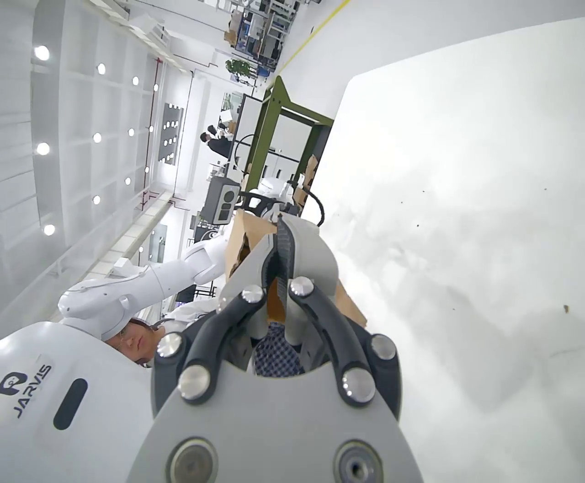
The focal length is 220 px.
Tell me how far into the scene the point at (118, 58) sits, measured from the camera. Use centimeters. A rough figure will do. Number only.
419

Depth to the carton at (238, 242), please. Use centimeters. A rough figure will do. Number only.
21

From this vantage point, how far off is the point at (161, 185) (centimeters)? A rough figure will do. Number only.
627

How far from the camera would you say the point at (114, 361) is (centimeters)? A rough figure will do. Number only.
36

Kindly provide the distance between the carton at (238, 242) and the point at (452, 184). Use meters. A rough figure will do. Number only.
0.29

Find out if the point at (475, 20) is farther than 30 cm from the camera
Yes

